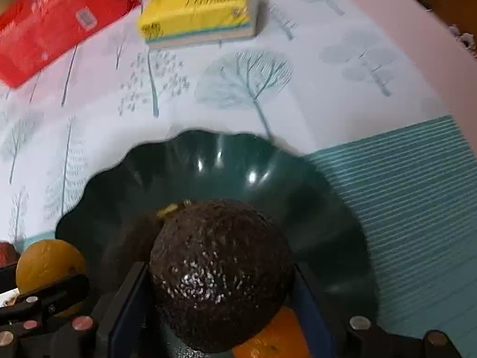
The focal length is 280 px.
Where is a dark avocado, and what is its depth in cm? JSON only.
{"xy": [220, 262], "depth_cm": 9.7}
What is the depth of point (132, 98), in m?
0.282
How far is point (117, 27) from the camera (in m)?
0.377
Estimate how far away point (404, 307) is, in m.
0.143
